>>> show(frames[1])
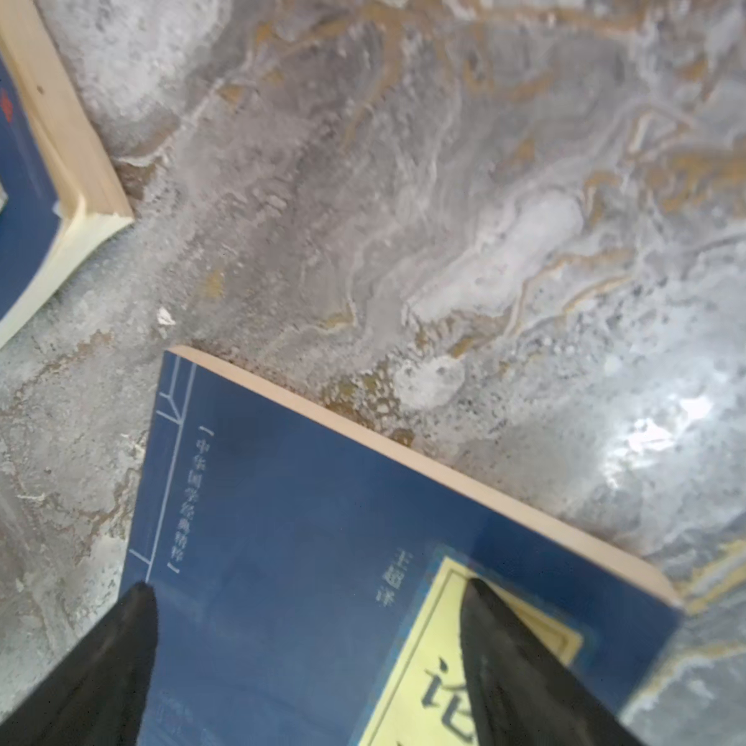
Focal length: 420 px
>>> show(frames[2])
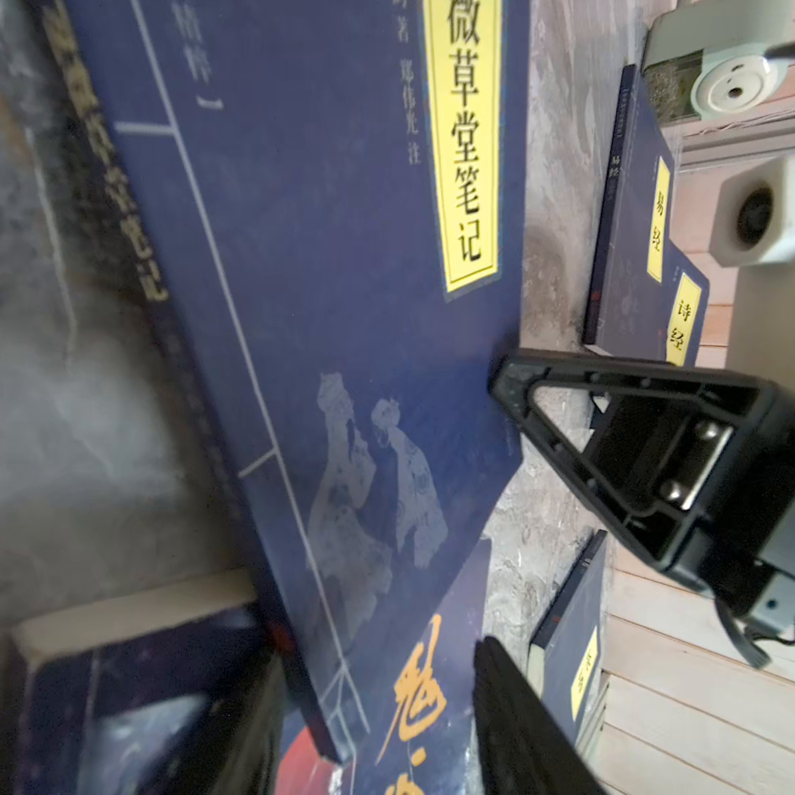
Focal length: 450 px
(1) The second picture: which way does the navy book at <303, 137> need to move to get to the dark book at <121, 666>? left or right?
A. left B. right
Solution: A
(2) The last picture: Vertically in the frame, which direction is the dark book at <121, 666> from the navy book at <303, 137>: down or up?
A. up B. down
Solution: B
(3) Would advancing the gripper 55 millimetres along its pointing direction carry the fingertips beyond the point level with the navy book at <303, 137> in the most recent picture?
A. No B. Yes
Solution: B
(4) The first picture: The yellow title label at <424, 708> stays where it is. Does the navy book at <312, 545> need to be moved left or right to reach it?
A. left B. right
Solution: B
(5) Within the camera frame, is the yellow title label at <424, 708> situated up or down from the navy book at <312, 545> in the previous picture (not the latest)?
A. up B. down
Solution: B
